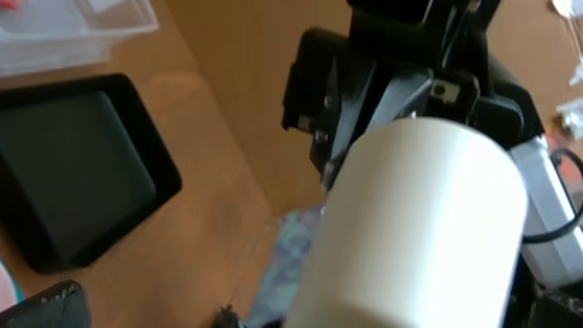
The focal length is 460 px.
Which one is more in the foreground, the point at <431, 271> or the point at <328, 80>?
The point at <431, 271> is closer.
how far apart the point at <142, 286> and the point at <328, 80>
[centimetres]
About 43.3 centimeters apart.
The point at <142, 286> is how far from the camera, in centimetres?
Roughly 58.2 centimeters from the viewpoint.
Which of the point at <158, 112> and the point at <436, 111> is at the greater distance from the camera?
The point at <158, 112> sits farther back.
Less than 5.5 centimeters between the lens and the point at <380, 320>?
No
